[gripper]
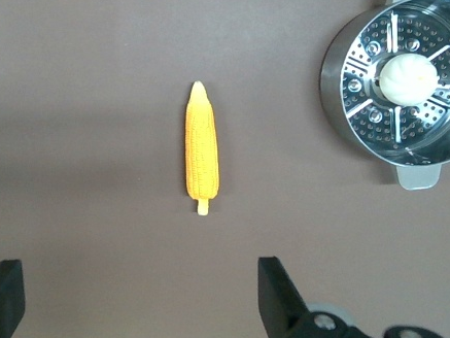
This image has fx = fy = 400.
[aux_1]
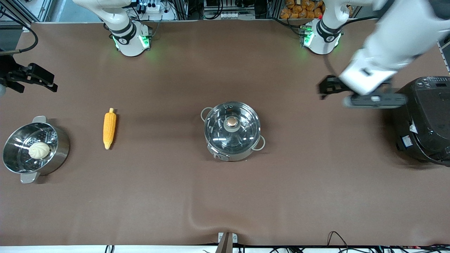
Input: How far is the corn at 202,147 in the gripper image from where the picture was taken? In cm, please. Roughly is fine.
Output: 61 centimetres
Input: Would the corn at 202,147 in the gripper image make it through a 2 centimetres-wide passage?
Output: no
